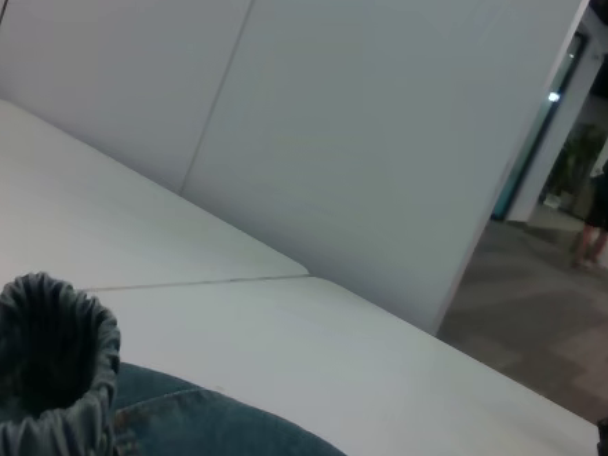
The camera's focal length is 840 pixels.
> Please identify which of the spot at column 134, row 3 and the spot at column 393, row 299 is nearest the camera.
spot at column 393, row 299
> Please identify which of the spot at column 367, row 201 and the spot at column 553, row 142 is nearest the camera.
spot at column 367, row 201
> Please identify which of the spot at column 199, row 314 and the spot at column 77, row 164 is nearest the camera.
spot at column 199, row 314
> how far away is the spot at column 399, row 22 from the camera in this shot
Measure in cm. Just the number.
94.8
